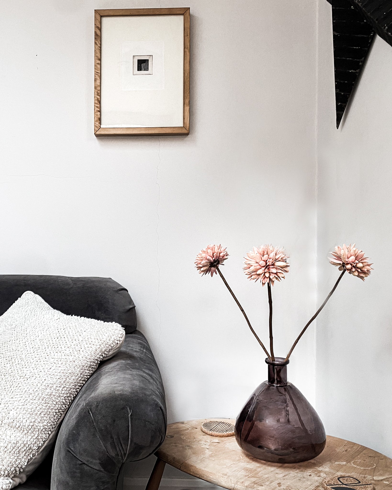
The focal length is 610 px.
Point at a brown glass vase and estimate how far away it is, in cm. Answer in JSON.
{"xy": [280, 421], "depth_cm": 157.9}
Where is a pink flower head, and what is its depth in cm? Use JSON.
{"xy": [266, 264], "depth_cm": 157.9}
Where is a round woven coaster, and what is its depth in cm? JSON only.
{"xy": [218, 428], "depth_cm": 183.9}
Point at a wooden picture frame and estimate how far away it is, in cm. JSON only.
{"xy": [99, 74], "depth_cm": 226.3}
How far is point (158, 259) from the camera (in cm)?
226.8
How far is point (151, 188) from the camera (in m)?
2.27
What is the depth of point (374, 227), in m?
1.71
